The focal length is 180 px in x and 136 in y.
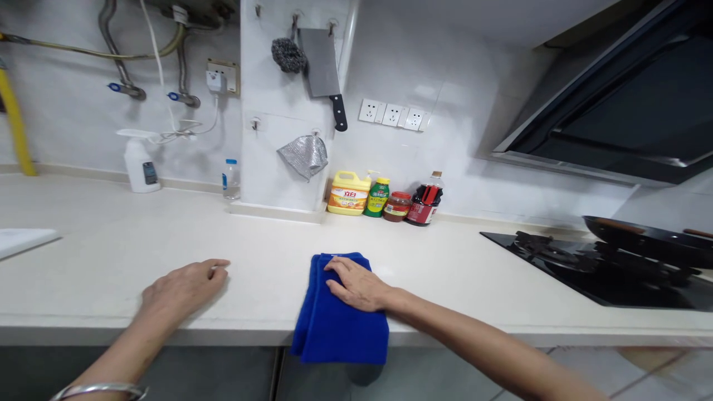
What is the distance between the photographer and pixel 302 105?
47.7cm

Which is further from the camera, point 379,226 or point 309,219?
point 379,226

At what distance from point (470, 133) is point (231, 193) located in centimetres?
99.9

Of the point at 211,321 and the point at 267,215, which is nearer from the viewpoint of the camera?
the point at 211,321

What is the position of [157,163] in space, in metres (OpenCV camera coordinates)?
(-0.781, -0.188, 0.693)

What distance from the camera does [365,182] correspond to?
712 mm

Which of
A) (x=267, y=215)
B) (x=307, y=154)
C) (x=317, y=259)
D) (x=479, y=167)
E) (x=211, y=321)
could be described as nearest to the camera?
(x=211, y=321)

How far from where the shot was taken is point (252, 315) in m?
0.26

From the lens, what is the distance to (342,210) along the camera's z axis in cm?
73.4

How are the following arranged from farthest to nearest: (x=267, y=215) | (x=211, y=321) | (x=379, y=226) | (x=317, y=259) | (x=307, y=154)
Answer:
(x=379, y=226) → (x=267, y=215) → (x=307, y=154) → (x=317, y=259) → (x=211, y=321)

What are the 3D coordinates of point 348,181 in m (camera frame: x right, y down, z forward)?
(-0.052, -0.094, 0.697)

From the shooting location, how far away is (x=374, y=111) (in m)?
0.66

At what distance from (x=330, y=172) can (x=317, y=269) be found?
1.668ft

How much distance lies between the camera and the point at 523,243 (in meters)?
0.74

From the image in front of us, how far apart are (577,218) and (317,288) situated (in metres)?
1.53

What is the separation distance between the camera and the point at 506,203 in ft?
2.93

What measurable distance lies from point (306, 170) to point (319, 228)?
0.24 meters

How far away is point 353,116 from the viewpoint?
659 mm

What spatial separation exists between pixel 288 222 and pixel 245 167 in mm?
258

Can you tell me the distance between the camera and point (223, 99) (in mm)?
620

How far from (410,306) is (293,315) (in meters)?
0.17

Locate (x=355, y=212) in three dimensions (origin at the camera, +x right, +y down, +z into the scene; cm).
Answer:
(-2.8, 6.5, 74.6)

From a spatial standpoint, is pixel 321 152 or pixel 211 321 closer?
pixel 211 321
